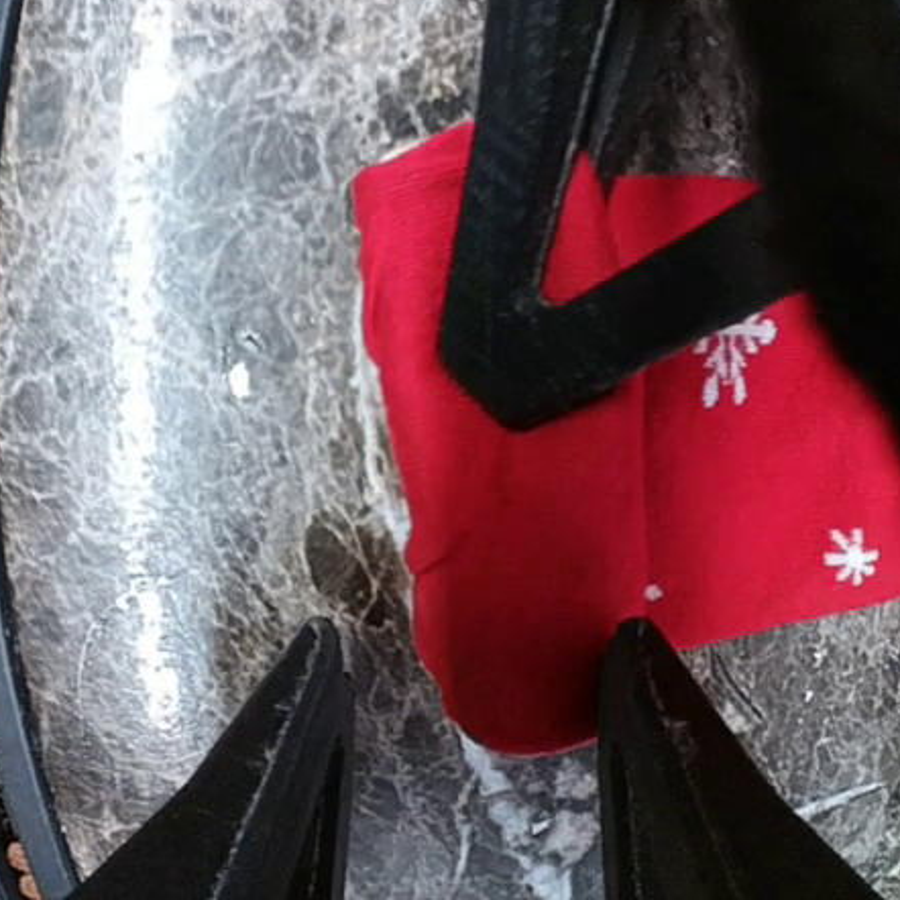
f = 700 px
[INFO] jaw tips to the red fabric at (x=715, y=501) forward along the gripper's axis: 3 cm
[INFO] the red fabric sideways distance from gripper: Right 4 cm
